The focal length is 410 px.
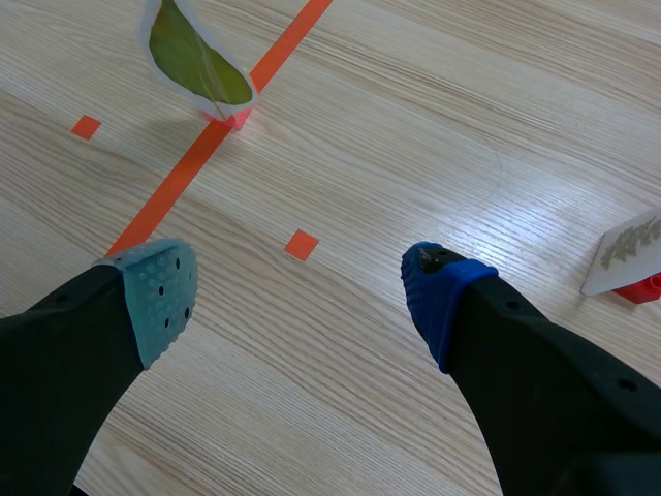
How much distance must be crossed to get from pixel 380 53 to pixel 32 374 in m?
0.37

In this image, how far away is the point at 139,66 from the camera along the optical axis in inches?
14.53

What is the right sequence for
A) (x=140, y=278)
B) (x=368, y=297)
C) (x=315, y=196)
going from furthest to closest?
(x=315, y=196)
(x=368, y=297)
(x=140, y=278)

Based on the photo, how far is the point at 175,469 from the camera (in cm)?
26.0

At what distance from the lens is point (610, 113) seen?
13.58 inches

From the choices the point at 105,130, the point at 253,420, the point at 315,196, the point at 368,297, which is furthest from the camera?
the point at 105,130

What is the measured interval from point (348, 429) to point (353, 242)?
0.433 ft

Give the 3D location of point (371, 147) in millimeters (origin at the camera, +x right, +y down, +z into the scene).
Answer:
(29, -82, 338)

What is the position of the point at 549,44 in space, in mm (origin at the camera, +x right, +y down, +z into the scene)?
(199, -187, 371)

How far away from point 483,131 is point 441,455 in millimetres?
253

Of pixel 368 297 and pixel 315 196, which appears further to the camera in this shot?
pixel 315 196

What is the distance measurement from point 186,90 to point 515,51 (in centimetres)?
29.3

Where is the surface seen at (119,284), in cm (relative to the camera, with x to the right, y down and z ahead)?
(-5.2, 0.9, 9.7)

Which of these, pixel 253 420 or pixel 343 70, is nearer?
pixel 253 420

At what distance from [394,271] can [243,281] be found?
0.369 ft

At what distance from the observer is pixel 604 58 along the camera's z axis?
1.197 feet

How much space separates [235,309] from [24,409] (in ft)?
0.74

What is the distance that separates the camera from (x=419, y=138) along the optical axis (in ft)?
1.11

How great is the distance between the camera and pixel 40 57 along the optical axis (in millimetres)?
374

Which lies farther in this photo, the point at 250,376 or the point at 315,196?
the point at 315,196

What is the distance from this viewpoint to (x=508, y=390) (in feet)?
0.29

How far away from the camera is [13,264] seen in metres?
0.31

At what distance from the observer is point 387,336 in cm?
28.7
